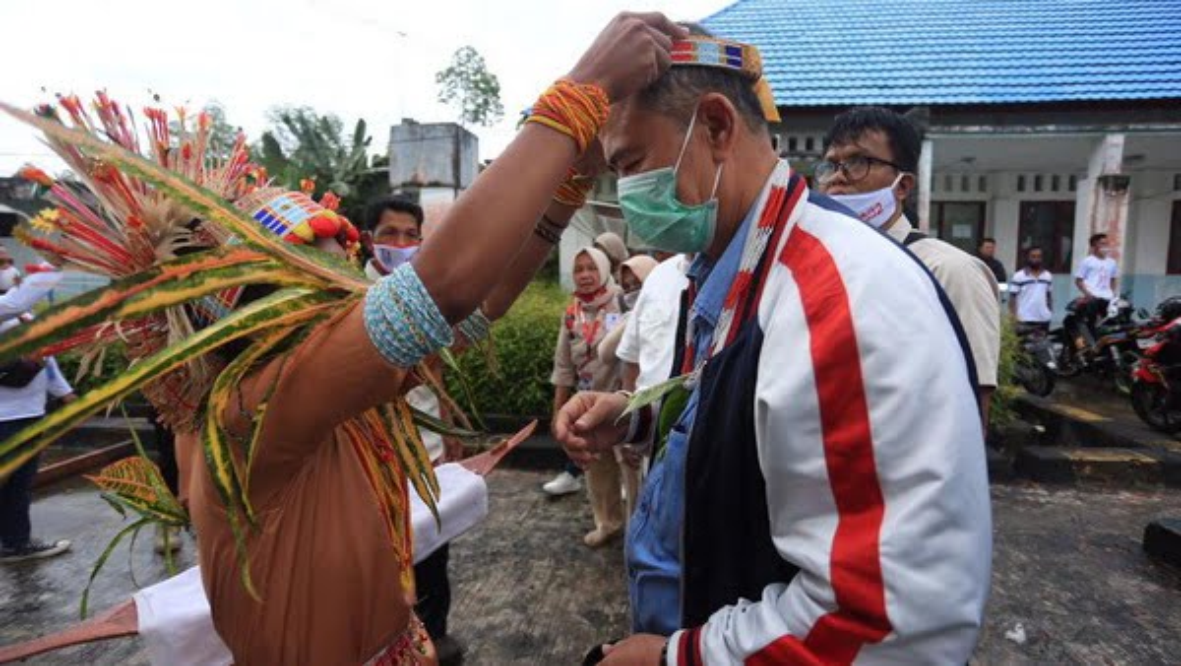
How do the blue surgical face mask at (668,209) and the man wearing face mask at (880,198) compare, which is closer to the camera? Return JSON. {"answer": "blue surgical face mask"}
